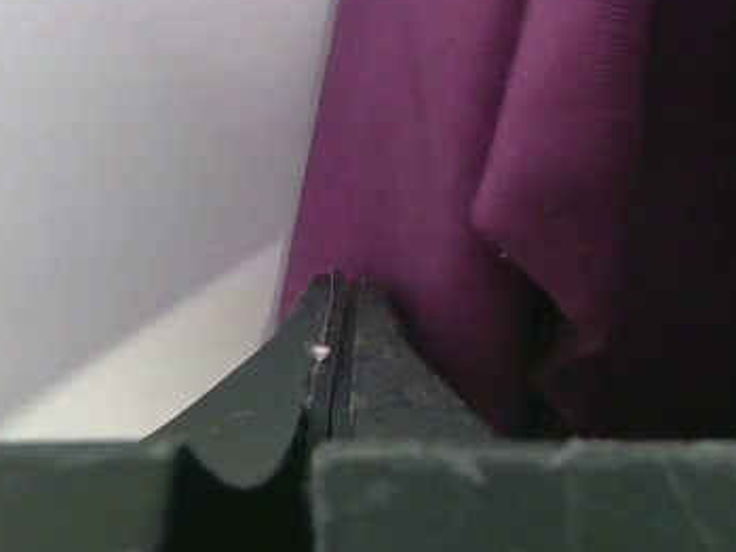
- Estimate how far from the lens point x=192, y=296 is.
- 15.0 cm
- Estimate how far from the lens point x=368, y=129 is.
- 13.6 cm
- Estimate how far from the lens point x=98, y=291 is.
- 13.5 cm
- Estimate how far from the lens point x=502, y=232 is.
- 12.0 cm
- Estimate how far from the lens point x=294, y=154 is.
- 15.1 cm
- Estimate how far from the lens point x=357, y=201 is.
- 13.9 cm
